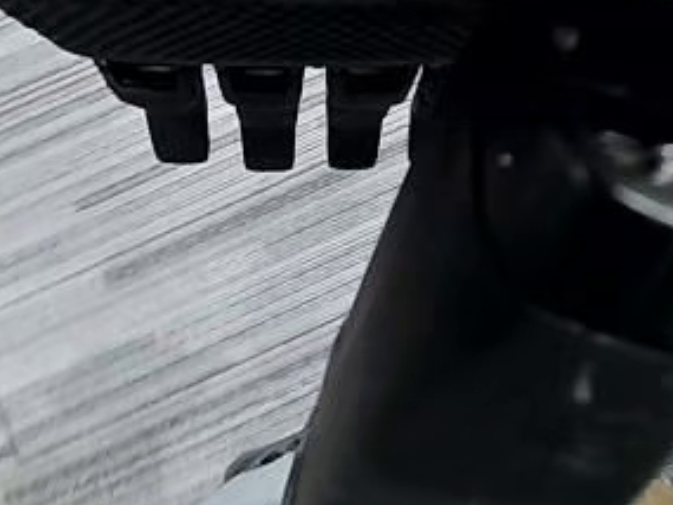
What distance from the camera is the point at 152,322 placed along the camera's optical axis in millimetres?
606

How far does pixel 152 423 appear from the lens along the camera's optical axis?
1.923ft

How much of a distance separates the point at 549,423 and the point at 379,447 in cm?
1.8

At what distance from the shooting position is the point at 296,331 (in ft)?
1.976

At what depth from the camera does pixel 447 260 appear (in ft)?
0.199

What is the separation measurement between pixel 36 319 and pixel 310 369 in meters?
0.240

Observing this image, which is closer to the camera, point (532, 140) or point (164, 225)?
point (532, 140)

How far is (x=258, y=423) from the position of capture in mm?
585

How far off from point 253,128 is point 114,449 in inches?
19.42

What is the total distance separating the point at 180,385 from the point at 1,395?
0.152 m

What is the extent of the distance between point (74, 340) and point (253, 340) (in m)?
0.154

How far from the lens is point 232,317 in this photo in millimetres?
606

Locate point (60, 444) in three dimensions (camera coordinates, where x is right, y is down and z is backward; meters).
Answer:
(-0.229, 0.160, -0.583)

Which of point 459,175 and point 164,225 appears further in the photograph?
point 164,225

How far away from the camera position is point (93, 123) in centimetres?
64.9

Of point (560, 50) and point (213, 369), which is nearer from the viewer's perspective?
point (560, 50)

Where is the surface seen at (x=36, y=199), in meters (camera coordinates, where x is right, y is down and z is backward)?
(-0.266, -0.046, -0.634)

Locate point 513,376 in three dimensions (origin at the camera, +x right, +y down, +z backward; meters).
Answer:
(0.015, 0.011, -0.062)

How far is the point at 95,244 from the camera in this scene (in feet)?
2.044

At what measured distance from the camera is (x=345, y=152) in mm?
163

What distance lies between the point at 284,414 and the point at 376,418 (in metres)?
0.531
